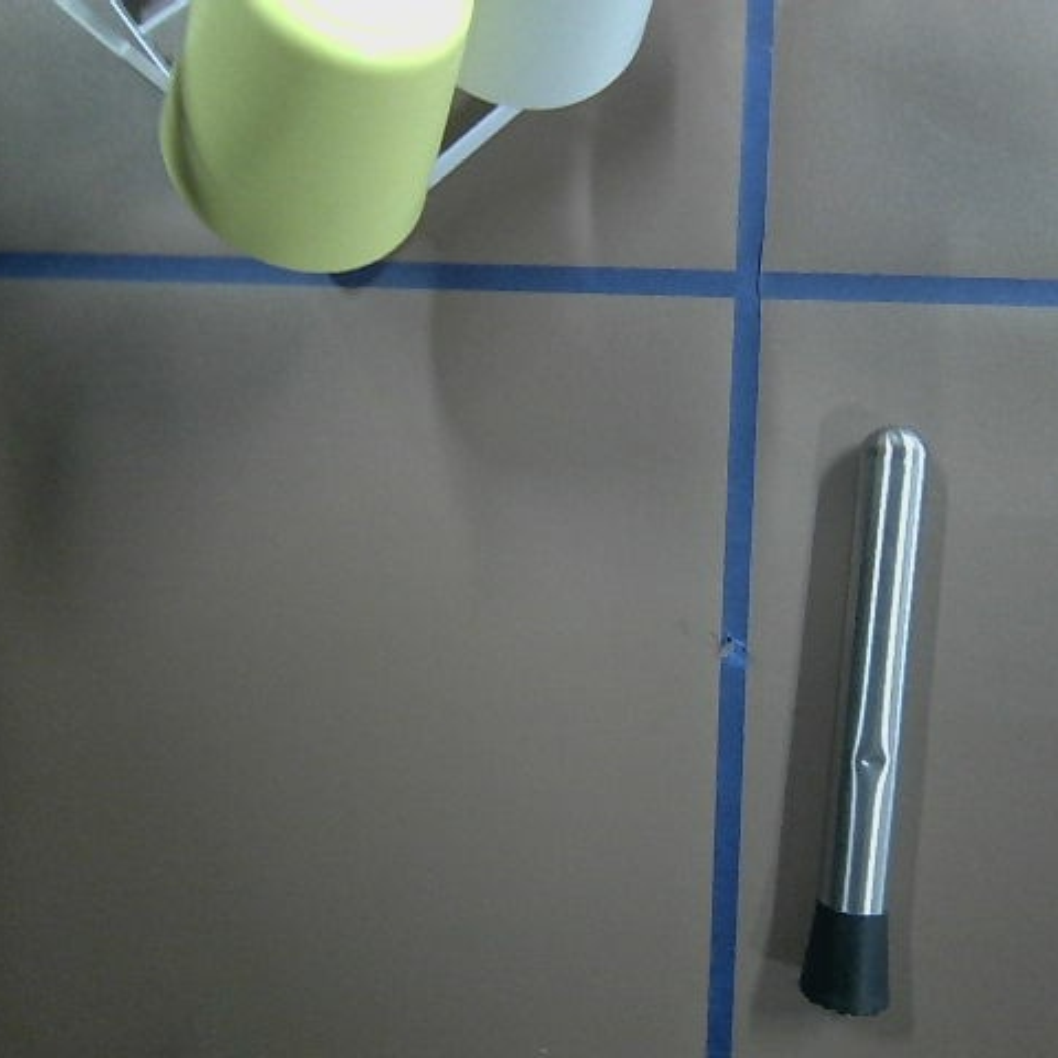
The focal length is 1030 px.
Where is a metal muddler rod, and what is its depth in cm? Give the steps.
Pixel: (867, 728)
Endpoints: (841, 1012), (905, 431)
Size in pixels = sqrt((905 - 841)^2 + (1012 - 431)^2) = 585 px
Physical size: about 20.7 cm
Depth = focal length * physical size / size in pixels = 1030 * 20.7 / 585 = 36.4 cm
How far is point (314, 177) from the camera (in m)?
0.26
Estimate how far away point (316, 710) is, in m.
0.39
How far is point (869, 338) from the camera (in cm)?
37.4
